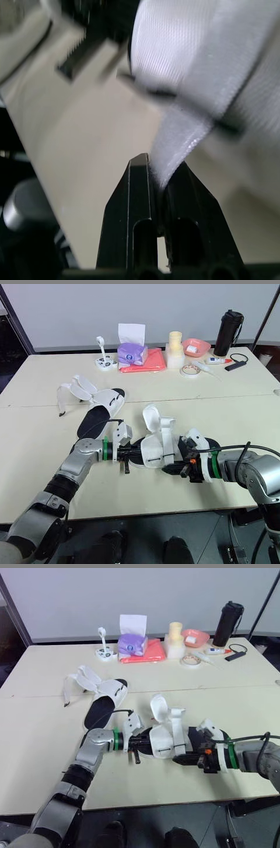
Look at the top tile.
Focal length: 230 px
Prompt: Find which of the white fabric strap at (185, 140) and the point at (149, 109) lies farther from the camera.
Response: point at (149, 109)

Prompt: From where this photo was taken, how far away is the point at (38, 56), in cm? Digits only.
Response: 26.3

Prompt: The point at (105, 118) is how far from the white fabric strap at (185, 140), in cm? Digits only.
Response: 11.9

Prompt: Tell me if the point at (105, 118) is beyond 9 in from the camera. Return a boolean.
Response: False

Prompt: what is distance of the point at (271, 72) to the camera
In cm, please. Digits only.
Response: 6.2

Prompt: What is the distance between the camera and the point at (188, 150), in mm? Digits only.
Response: 65

